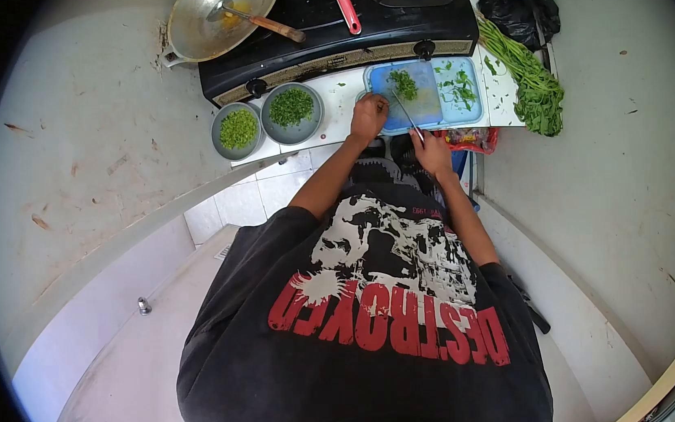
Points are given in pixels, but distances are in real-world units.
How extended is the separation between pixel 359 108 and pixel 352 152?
11.5 centimetres

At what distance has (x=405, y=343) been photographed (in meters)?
0.206

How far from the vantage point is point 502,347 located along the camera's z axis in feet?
0.683

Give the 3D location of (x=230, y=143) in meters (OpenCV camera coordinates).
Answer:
(-0.313, -0.199, 0.666)

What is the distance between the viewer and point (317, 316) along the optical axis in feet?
0.746

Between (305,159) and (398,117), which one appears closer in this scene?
(398,117)

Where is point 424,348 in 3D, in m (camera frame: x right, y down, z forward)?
(0.081, 0.132, 0.202)

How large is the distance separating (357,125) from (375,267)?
1.187 feet

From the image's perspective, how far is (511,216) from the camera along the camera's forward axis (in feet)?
3.203

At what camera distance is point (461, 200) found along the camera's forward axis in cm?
46.4

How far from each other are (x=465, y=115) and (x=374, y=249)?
50.7 cm

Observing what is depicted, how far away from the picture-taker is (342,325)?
0.719 ft

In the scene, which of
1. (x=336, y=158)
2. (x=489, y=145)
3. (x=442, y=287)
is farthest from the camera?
(x=489, y=145)

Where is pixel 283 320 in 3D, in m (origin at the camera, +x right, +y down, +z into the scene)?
(-0.055, 0.105, 0.223)

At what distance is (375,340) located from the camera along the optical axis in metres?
0.207

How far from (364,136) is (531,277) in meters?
0.890

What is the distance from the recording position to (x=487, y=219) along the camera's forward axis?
124.6cm

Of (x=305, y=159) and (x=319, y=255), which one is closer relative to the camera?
(x=319, y=255)

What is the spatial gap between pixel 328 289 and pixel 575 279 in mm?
844

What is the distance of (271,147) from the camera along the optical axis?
695 millimetres

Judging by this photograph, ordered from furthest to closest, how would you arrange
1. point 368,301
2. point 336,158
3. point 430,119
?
1. point 430,119
2. point 336,158
3. point 368,301

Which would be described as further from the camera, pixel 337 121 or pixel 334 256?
pixel 337 121

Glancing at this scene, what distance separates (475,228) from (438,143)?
227 millimetres
